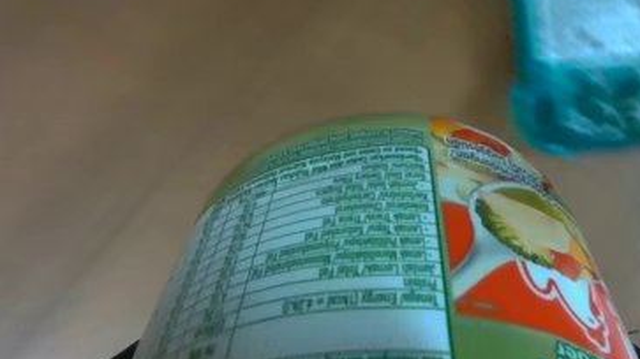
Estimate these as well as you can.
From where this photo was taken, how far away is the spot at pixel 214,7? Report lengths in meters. about 0.322 m
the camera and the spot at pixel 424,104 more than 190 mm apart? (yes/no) yes
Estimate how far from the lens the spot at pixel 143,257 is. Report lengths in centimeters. about 31.1 cm
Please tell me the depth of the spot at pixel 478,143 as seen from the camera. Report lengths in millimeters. about 85 mm
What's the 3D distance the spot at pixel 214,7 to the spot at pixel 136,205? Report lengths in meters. about 0.115 m
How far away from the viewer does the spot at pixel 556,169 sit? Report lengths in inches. about 11.2 in
